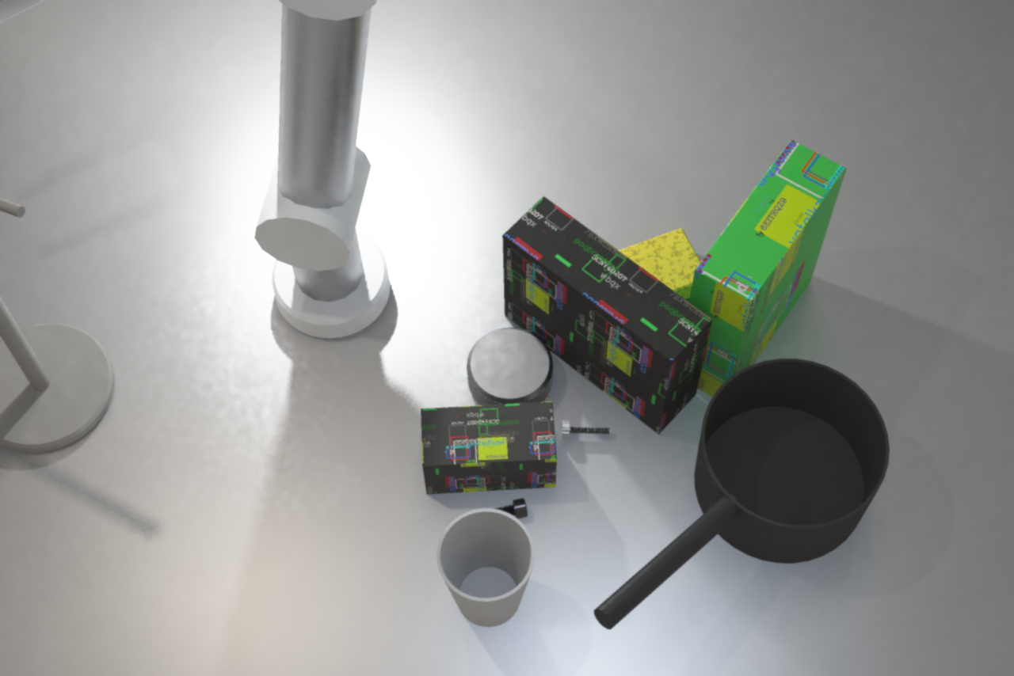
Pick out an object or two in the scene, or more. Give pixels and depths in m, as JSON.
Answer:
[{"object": "bolt", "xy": [581, 430], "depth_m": 1.493}, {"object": "box", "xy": [764, 260], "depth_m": 1.357}]

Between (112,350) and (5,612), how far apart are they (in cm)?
28.3

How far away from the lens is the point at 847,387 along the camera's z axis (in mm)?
1432

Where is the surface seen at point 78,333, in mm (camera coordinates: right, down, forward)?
(-432, -4, 1549)

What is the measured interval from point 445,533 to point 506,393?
0.640 feet

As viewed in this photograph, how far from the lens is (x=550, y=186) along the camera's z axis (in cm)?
164.5

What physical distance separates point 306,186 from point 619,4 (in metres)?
0.567

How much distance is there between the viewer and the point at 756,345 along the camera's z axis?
1.493m

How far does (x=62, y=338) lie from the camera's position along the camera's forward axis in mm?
1546

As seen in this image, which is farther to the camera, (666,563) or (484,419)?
(484,419)

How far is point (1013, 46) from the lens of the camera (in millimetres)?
1728

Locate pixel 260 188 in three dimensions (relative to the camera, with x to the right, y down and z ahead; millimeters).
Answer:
(-265, -160, 1648)

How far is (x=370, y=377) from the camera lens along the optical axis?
153.7cm

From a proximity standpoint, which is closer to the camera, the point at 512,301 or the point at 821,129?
the point at 512,301

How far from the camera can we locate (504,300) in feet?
5.054

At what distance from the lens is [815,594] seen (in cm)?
142.3

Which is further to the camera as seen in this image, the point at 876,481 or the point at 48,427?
the point at 48,427

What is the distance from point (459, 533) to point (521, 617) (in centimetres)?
11.2
